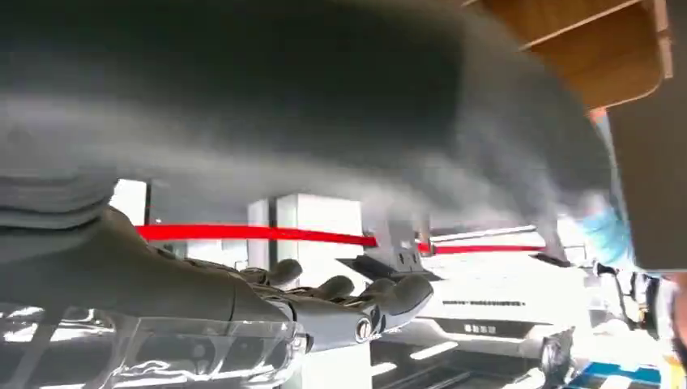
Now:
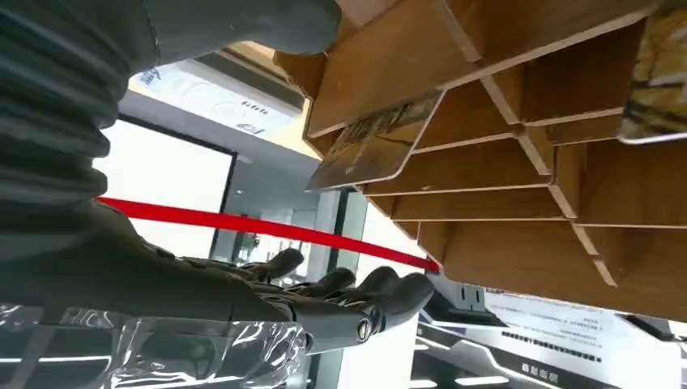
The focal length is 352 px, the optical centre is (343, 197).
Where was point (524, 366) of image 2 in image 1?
[467, 327]
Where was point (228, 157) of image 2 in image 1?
[144, 184]
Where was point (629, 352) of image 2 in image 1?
[544, 290]
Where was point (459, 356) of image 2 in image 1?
[409, 334]
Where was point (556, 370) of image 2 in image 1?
[493, 323]
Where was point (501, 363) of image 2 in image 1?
[447, 330]
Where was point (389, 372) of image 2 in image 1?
[349, 362]
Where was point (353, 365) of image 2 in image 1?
[313, 364]
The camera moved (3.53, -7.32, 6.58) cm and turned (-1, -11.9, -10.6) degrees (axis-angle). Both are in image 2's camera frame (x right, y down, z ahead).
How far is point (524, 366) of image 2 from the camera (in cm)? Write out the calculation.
In image 1: (467, 327)
Lens distortion: small
Corrected for the turn = (467, 327) rotated by (1, 11.9, 10.6) degrees = (526, 361)
Shift in y = 361 − 366 = -5 px, too small to triangulate
Depth by eye ≈ 650.6 cm
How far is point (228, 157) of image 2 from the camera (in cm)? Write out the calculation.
In image 1: (144, 184)
Lens distortion: small
Corrected for the turn = (144, 184) rotated by (1, 11.9, 10.6) degrees = (237, 152)
Shift in x = 237 − 228 = 9 px, too small to triangulate
Depth by eye ≈ 345.1 cm
